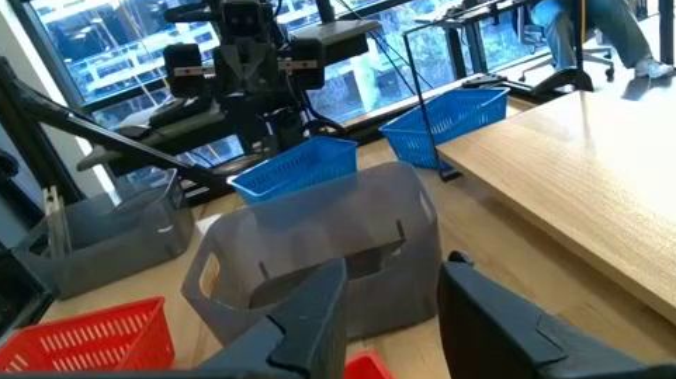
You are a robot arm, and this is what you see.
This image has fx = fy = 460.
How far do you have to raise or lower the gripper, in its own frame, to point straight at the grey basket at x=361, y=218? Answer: In the tool frame, the vertical correction needed to align with the grey basket at x=361, y=218 is 122 millimetres down.
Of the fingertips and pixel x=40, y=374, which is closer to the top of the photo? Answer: The fingertips are closer to the top edge than pixel x=40, y=374.
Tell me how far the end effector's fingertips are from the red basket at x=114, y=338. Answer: The red basket at x=114, y=338 is located 377 millimetres from the end effector's fingertips.
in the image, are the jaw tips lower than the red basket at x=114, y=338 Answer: No.
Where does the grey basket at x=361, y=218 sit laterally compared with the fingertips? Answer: The left/right gap between the gripper fingers and the grey basket at x=361, y=218 measures 3 millimetres to the left.
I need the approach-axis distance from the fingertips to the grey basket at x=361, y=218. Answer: Along where the gripper points, the separation between its tips and the grey basket at x=361, y=218 is 322 millimetres.
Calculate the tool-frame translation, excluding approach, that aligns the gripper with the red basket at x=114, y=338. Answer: The alignment correction needed for the red basket at x=114, y=338 in the gripper's frame is 220 millimetres to the left and 199 millimetres down.
